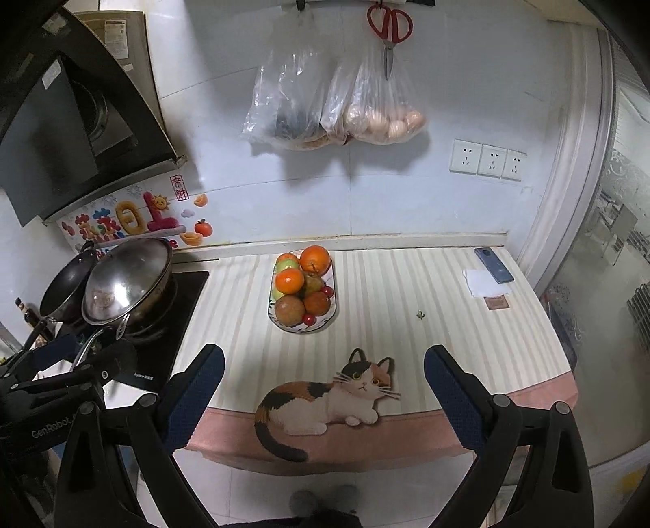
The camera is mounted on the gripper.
the cat-print mat at <329, 398> or the brown round fruit at <289, 309> farther away - the brown round fruit
the oval patterned fruit bowl at <331, 312>-the phone at <493, 264> closer to camera - the oval patterned fruit bowl
the surface at <245, 313> or the surface at <274, 101> farther away - the surface at <245, 313>
camera-to-surface at <534, 276> distance - 61.6 cm
the surface at <412, 470> distance from viewpoint - 83.0 cm
depth to the surface at <534, 230> - 57.0 cm
